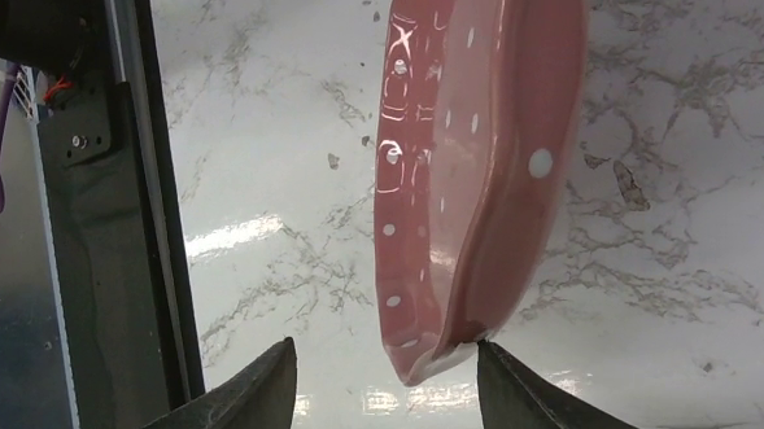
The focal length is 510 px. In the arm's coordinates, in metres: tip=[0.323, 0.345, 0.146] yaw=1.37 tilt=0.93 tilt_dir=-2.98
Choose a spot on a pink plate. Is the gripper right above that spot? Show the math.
Pink plate: at (509, 39)
Going straight down, the gripper lands at: (496, 320)
Gap right in the image ≈ 0.041 m
Gap up in the image ≈ 0.075 m
Image right, in the arm's axes = (cos(yaw), sin(yaw)) = (cos(1.37), sin(1.37)) = (0.199, 0.980)
Image up, in the arm's axes = (-sin(yaw), cos(yaw)) = (-0.980, 0.199)
Move = gap right × image right + gap up × image up = 0.041 × (0.199, 0.980) + 0.075 × (-0.980, 0.199) = (-0.065, 0.055) m
New position = tip + move = (0.323, 0.345) + (-0.065, 0.055) = (0.258, 0.400) m
Distance to move = √((-0.065)² + 0.055²) = 0.085 m
Lined up (within 0.02 m)? 0.085 ≥ 0.02, so no
